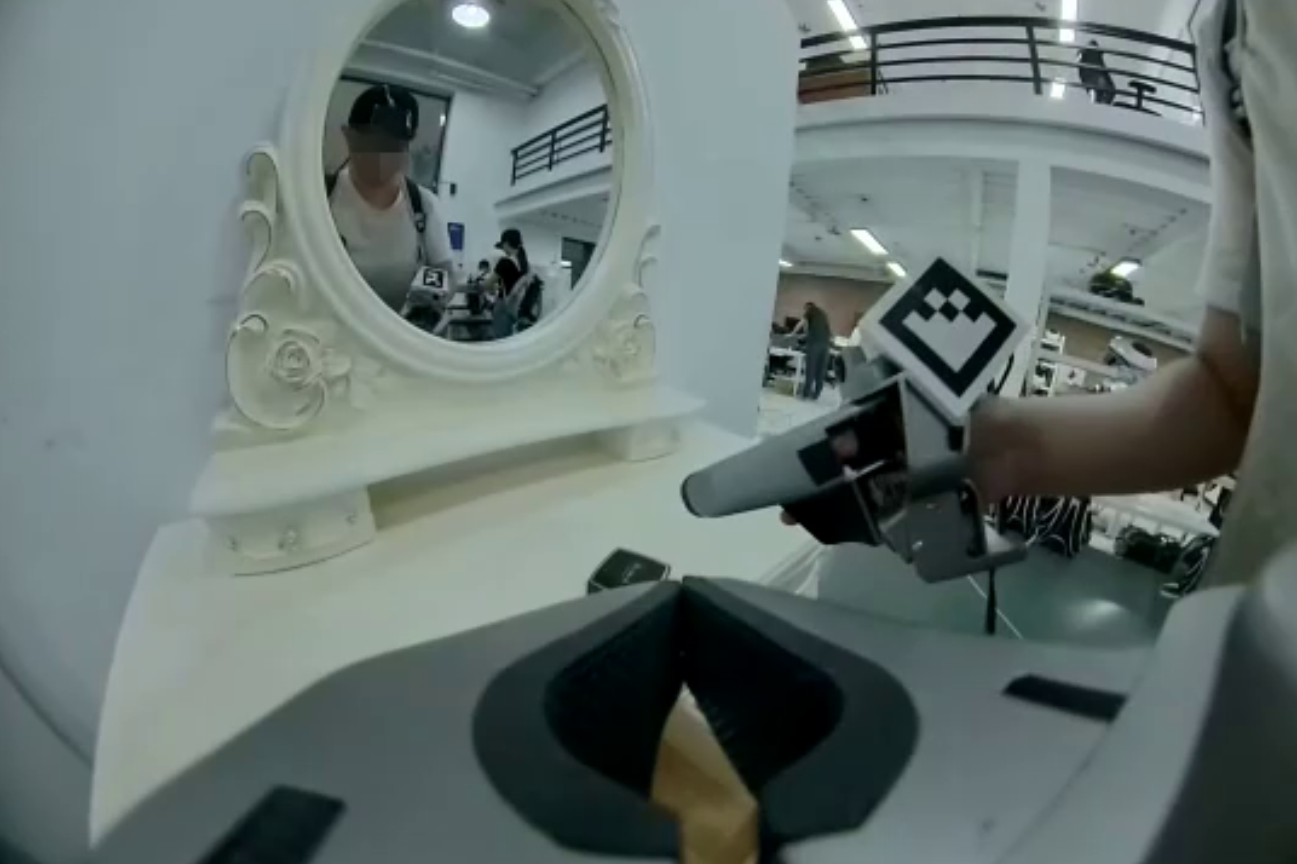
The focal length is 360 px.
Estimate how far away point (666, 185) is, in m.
0.659
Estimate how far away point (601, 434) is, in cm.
63.4
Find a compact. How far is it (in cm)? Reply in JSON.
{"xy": [625, 569], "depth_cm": 33.5}
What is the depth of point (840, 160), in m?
2.400
